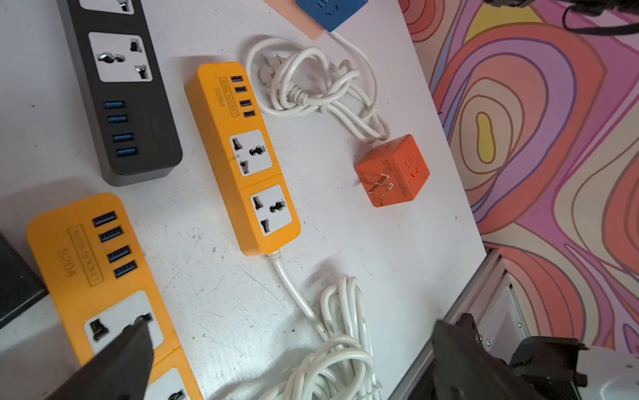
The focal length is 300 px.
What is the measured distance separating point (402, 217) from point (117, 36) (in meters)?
0.39

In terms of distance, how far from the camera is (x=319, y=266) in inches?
12.79

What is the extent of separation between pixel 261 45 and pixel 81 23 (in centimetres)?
16.0

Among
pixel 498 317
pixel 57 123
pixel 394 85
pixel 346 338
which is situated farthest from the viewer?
pixel 498 317

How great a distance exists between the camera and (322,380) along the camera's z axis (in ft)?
0.95

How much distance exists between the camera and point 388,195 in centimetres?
38.1

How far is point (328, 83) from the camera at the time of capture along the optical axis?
0.35m

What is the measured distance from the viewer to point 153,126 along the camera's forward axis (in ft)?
0.65

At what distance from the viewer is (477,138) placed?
0.63 m

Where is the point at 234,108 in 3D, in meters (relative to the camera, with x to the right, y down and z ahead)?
(-0.073, -0.074, 0.247)

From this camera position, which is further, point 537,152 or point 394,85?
point 537,152

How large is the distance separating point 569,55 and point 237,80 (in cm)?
54.3

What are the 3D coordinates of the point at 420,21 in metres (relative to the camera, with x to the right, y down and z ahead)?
(0.209, -0.353, 0.626)

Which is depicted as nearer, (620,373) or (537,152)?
(620,373)

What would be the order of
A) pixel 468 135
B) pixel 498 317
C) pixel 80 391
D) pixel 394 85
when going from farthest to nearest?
pixel 468 135 > pixel 498 317 > pixel 394 85 > pixel 80 391

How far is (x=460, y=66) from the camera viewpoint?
60.6cm

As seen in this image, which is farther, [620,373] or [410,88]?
[410,88]

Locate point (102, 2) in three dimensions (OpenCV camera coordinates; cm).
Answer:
(-15.2, -12.9, 18.4)

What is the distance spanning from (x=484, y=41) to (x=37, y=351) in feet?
2.34

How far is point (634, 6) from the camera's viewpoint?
236mm

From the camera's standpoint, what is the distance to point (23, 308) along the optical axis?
5.72 inches

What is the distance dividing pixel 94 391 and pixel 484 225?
0.72 meters

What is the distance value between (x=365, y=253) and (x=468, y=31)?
1.542 feet
